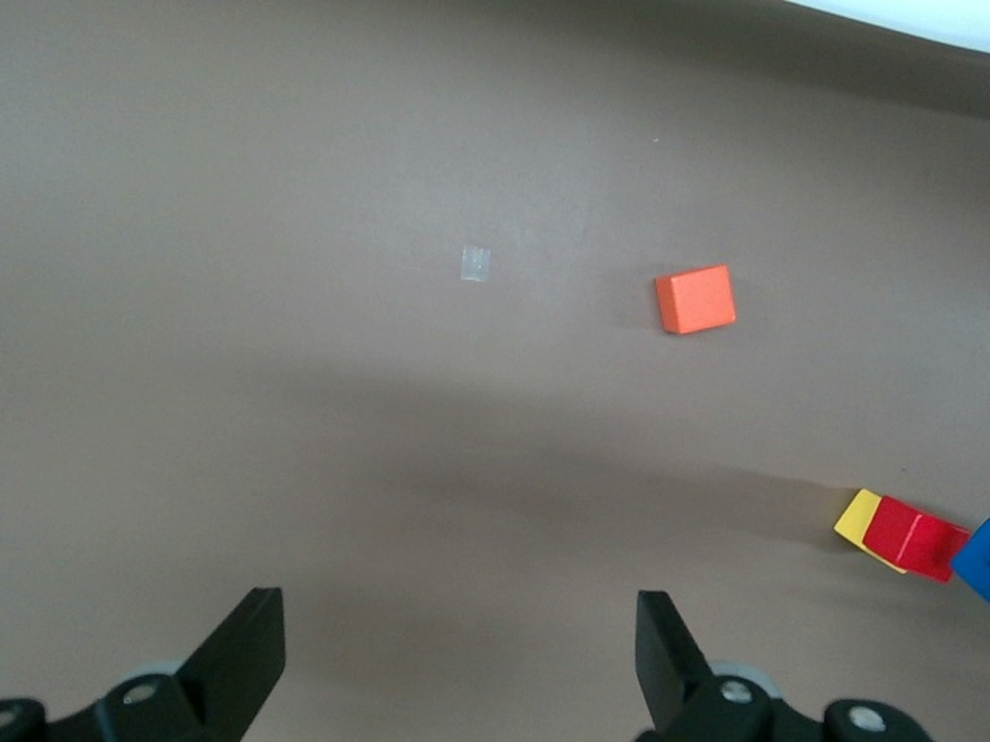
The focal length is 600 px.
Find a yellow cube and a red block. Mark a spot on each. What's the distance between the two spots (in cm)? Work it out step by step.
Yellow cube: at (851, 526), depth ≈ 56.6 cm
Red block: at (908, 537), depth ≈ 49.8 cm
Offset in the image plane ≈ 1.1 cm
Depth offset = 56.6 - 49.8 = 6.8 cm
Distance = sqrt(offset in the image plane^2 + depth offset^2) = sqrt(1.1^2 + 6.8^2) = 6.9 cm
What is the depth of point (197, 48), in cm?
50.4
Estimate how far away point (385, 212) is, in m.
0.53
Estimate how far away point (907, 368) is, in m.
0.56
